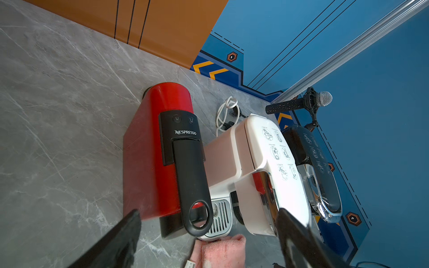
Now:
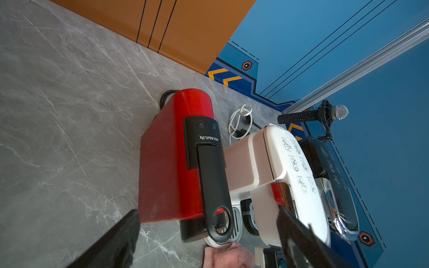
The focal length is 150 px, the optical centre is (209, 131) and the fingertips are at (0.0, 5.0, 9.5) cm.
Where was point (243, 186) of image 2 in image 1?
[227, 178]
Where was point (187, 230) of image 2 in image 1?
[167, 227]
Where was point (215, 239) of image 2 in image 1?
[193, 233]
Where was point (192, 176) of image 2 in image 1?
[169, 172]
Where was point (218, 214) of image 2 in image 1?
[197, 209]
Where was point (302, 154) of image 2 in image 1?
[283, 142]
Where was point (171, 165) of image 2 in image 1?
[149, 163]
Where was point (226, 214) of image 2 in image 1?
[205, 208]
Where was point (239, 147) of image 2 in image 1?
[222, 139]
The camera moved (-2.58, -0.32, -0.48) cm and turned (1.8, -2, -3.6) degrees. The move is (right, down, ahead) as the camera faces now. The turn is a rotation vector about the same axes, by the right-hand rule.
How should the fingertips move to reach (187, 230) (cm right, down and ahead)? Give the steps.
Match in image 1: (167, 227)
Lens distortion: small
With the camera's turn undone = (167, 227) rotated by (-1.8, 2, 3.6) degrees = (166, 230)
Shift in x = 166 - 187 = -21 px
Pixels from centre = 166 - 209 = -43 px
Depth = (focal length * move right - pixels from centre * move ahead) / shift = (150 * (-2.58) - (-43) * (-0.48)) / (-21) = (-387 - 20.64) / (-21) = -407.64 / (-21) = 19.4 cm
Right of the camera: about -2.8 cm
Down from the camera: about 12.0 cm
From the fingertips = (right, down, depth) - fingertips = (-2.8, 12.0, 19.4) - (0.0, 5.0, 9.5) = (-2.8, 7.0, 9.9) cm
Is that point where the fingertips would close? no
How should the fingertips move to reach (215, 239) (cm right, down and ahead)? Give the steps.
Match in image 1: (193, 233)
Lens distortion: small
With the camera's turn undone = (193, 233) rotated by (-1.8, 2, 3.6) degrees = (191, 239)
Shift in x = 191 - 215 = -24 px
Pixels from centre = 191 - 209 = -18 px
Depth = (focal length * move right - pixels from centre * move ahead) / shift = (150 * (-2.58) - (-18) * (-0.48)) / (-24) = (-387 - 8.64) / (-24) = -395.64 / (-24) = 16.5 cm
Right of the camera: about 0.7 cm
Down from the camera: about 11.1 cm
From the fingertips = (right, down, depth) - fingertips = (0.7, 11.1, 16.5) - (0.0, 5.0, 9.5) = (0.7, 6.1, 7.0) cm
Is that point where the fingertips would close? no
